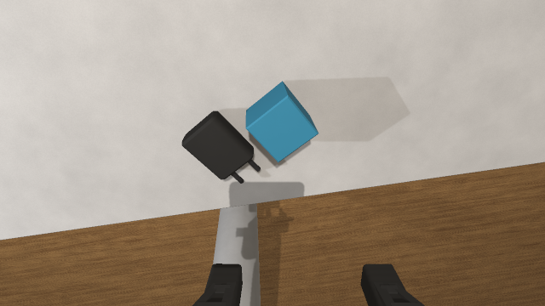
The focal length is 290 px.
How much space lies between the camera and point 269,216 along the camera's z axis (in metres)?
1.24

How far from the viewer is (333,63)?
218mm

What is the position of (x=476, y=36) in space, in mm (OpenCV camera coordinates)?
(153, -87, 216)

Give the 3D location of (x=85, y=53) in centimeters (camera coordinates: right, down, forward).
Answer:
(-13.2, -7.0, 20.3)

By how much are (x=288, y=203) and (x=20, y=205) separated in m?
1.01

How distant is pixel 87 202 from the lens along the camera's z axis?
26.4 cm

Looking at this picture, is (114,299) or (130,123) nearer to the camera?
(130,123)

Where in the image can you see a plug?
[220,146]

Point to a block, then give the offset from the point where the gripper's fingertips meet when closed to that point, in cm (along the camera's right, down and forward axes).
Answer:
(280, 122), offset (-0.4, -6.0, 10.6)

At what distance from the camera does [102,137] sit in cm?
23.4

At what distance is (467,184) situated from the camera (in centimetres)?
123.4

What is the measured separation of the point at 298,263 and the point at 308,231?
0.703ft

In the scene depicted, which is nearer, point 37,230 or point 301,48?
point 301,48

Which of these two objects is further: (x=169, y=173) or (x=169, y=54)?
(x=169, y=173)

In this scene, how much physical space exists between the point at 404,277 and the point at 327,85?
160.8 cm

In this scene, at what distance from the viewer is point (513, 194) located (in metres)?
1.28

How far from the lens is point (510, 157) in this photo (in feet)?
0.90

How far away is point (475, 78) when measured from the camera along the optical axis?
23.2 centimetres

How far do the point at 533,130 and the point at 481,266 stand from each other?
5.401 feet
